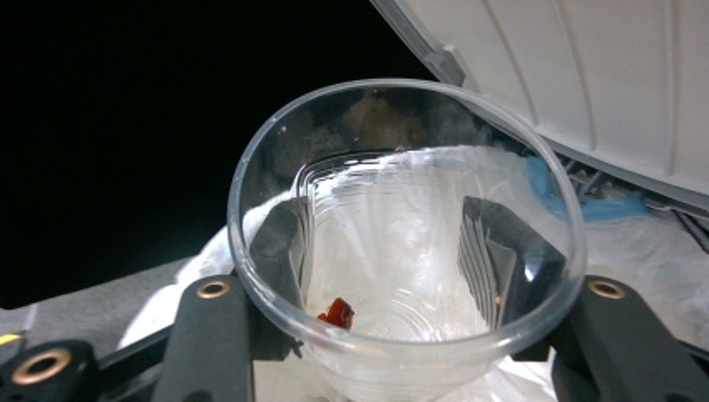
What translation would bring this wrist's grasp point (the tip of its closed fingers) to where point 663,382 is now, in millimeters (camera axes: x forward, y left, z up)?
(-62, -34, -19)

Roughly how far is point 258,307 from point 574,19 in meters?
0.133

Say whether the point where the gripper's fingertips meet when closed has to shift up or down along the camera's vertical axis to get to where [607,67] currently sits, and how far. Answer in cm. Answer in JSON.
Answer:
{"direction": "up", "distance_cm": 5.4}

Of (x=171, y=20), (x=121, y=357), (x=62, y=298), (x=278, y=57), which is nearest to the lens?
(x=121, y=357)

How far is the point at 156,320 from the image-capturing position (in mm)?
155

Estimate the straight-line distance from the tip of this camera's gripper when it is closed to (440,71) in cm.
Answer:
12.8

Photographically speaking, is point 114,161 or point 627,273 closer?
point 627,273

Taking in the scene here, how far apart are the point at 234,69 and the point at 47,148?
1.669 ft

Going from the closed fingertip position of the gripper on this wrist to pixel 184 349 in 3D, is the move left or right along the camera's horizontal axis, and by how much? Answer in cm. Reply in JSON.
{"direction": "left", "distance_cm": 3.6}

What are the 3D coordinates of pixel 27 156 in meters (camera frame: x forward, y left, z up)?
(0.888, 0.804, 0.108)

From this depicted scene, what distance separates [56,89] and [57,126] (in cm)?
10.8

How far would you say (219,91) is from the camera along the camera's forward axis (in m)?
0.886

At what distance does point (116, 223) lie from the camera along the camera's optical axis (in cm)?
106.3

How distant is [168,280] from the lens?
53.31 inches

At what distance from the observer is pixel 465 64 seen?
197mm

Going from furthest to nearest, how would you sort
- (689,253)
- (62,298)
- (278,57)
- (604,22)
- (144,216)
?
1. (62,298)
2. (144,216)
3. (278,57)
4. (689,253)
5. (604,22)

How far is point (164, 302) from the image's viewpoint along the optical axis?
0.161 meters

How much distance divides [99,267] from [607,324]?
138.5cm

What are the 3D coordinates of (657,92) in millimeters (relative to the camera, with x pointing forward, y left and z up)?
(121, -102, 36)

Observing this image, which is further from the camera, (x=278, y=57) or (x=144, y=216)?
(x=144, y=216)

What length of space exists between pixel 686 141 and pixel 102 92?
997 mm

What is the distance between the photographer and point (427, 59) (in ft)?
0.672

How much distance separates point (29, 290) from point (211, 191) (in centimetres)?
66.8

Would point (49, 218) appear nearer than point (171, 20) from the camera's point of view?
No

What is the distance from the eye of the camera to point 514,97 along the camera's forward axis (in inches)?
7.55

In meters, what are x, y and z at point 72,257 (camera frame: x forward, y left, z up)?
(1.092, 0.851, -0.171)

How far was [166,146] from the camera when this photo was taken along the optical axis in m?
0.960
